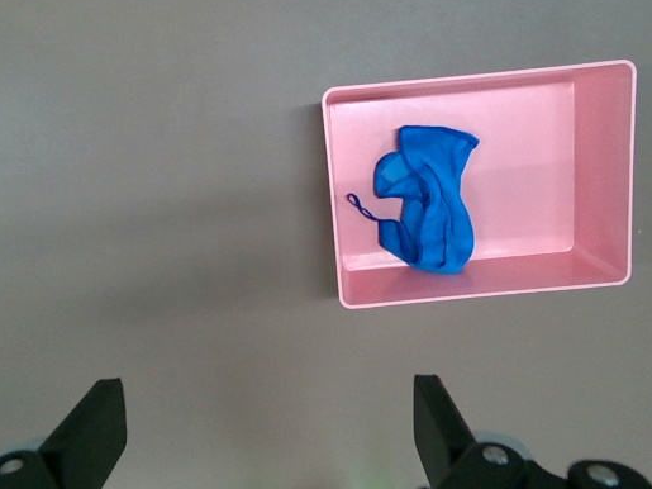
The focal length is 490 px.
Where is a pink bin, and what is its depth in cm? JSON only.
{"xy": [547, 180], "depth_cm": 61.0}
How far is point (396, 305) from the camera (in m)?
0.646
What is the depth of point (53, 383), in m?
0.675
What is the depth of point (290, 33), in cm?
58.5
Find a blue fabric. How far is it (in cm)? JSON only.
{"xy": [432, 233], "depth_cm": 58.8}
